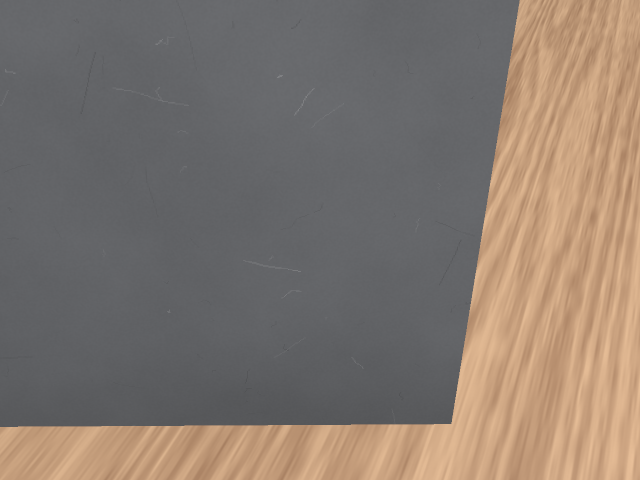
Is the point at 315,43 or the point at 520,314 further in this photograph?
the point at 520,314

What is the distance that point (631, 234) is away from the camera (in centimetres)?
44.2

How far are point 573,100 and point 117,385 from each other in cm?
34.7

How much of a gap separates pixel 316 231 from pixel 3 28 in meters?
0.101

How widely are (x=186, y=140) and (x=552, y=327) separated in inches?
7.02

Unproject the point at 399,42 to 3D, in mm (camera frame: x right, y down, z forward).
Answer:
(21, -51, 259)

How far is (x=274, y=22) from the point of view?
0.832 ft

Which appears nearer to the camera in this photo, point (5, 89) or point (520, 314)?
point (5, 89)

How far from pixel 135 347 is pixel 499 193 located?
221 millimetres

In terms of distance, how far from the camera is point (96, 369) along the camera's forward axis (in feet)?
1.021

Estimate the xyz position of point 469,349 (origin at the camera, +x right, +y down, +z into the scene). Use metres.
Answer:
(0.055, 0.041, 0.367)

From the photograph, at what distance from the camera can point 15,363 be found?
30.8 cm

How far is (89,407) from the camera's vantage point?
1.048ft

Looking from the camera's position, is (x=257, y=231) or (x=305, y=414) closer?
(x=257, y=231)

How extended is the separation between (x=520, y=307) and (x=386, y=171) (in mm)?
135

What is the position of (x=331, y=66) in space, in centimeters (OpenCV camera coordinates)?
(0.3, -4.6, 26.1)

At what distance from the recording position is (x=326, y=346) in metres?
0.312

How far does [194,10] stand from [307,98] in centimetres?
3.8

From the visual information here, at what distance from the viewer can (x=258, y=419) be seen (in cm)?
32.7

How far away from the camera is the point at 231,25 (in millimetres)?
253

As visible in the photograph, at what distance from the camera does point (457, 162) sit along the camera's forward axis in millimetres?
279

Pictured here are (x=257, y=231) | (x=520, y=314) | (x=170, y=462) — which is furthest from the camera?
(x=520, y=314)

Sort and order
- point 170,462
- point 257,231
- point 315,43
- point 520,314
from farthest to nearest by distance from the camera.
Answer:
point 520,314 → point 170,462 → point 257,231 → point 315,43
